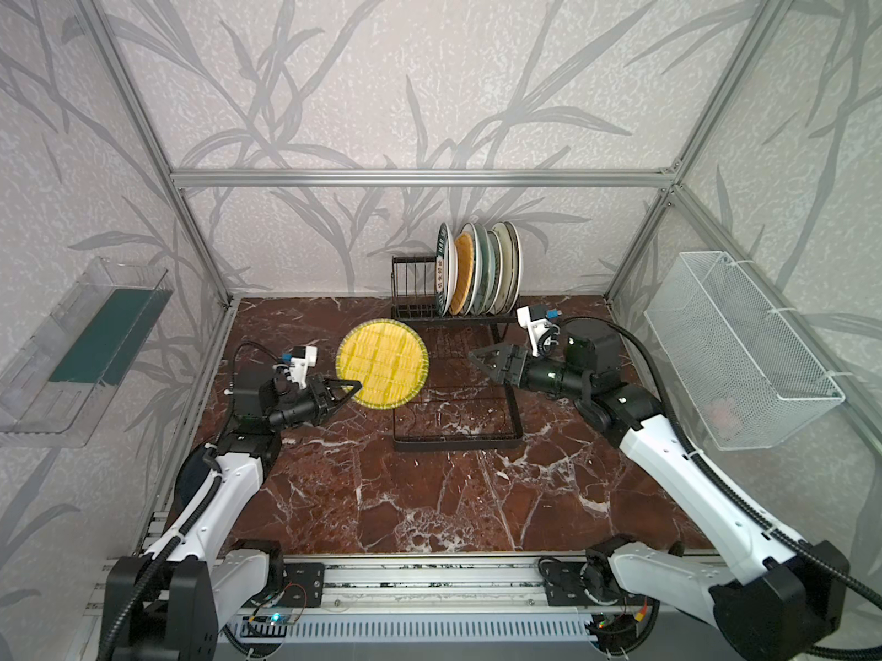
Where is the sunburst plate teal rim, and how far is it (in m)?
(512, 232), 0.811 m
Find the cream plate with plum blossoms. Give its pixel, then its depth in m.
(512, 254), 0.792 m
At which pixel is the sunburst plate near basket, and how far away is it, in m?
(501, 227), 0.848 m
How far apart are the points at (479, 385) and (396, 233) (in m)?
0.472
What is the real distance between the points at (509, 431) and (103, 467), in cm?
85.7
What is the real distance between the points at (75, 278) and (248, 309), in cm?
52.2
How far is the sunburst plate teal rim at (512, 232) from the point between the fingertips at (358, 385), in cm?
43.1
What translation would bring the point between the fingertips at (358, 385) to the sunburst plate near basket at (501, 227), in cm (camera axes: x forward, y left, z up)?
6.9, -29.2, 32.2
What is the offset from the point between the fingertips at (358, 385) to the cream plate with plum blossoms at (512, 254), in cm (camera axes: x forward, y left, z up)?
1.4, -30.0, 25.6
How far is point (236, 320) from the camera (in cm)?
119.5
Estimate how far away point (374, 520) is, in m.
0.839
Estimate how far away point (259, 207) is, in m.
1.058
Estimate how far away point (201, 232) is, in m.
1.091
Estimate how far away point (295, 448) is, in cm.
94.2
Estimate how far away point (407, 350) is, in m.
0.810
